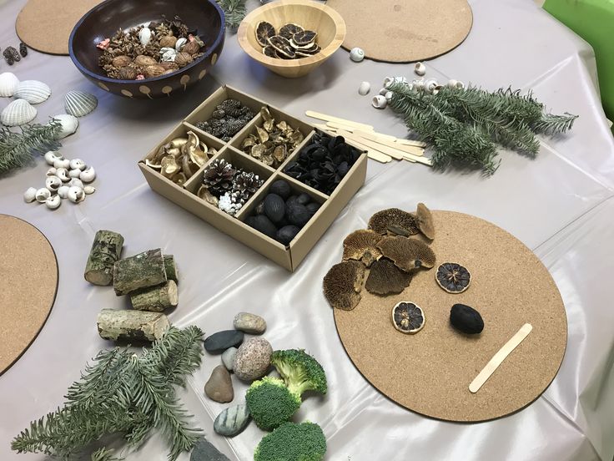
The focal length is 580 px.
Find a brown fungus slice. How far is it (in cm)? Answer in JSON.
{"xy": [407, 252], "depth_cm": 78.1}
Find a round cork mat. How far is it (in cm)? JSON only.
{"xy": [451, 352], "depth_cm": 72.7}
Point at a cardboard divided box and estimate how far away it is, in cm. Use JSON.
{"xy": [264, 173], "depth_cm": 85.3}
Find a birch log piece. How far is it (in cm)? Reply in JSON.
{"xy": [132, 325], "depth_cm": 73.0}
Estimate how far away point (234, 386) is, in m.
0.719
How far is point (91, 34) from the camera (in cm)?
98.0
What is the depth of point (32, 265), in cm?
82.2
